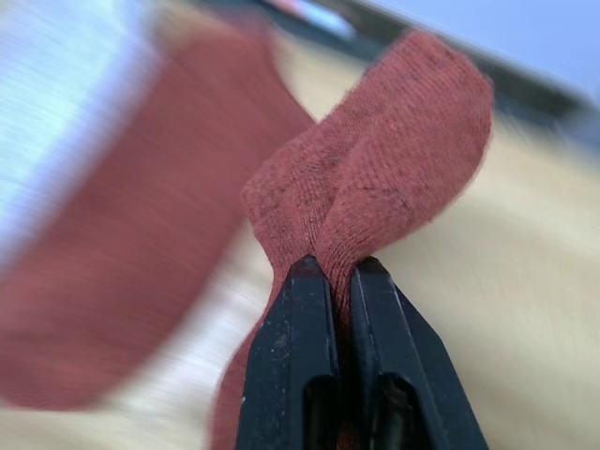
(1) Which is the far one, pixel 292,281 or pixel 7,340?
Solution: pixel 7,340
(2) Check which of pixel 37,253 and the folded rust-red knit sock @ 394,170 is farther from the camera.
Solution: pixel 37,253
(3) From this vantage point, how far off is pixel 315,239?
Solution: 92 mm
(4) Let me know whether pixel 173,424 is farther from the camera than 84 mm. True or false?
Solution: true
(5) What depth would a depth sensor at the camera report for pixel 403,209?
Solution: 84 mm
